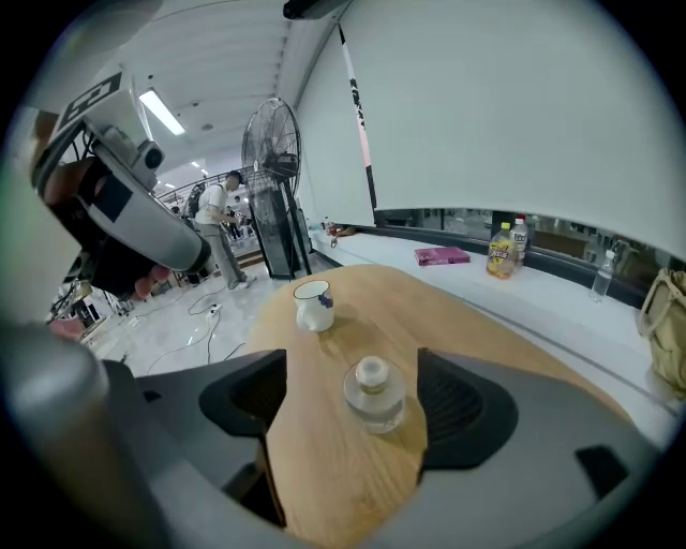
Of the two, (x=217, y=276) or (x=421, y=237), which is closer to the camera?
(x=421, y=237)

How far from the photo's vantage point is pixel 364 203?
50.99 inches

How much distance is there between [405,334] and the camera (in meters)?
0.292

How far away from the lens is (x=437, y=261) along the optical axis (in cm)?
68.7

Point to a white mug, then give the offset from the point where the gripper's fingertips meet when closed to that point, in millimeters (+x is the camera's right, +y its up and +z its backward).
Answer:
(313, 306), offset (-55, -7, -191)

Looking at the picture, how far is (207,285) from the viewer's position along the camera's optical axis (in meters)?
2.230

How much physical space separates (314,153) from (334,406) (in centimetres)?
246.5

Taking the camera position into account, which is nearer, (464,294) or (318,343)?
(318,343)

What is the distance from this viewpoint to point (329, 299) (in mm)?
325

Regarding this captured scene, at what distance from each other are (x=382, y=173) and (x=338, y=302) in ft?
3.231

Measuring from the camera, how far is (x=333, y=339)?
31.6 centimetres

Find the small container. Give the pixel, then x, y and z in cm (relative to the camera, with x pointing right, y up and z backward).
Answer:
(374, 396), at (2.7, -11.7, -13.3)

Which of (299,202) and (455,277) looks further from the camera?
(299,202)

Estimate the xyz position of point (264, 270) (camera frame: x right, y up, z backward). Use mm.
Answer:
(-1313, 52, -2425)

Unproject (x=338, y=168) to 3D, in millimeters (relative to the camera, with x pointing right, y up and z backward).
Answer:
(-86, 1059, -1468)

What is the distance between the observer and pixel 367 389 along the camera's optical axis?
13.2 centimetres

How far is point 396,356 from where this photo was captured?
250 millimetres

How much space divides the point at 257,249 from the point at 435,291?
11.432ft

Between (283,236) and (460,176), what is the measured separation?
1.692m
